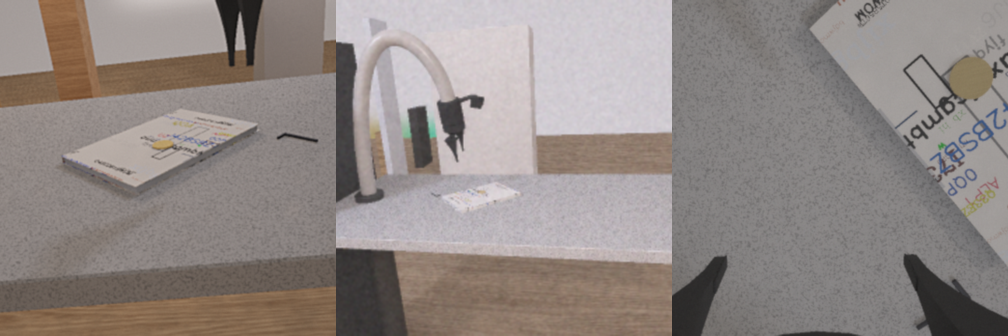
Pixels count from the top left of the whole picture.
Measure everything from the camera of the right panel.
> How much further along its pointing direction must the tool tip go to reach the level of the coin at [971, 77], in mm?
84 mm.
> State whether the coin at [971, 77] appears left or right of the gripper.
Right.
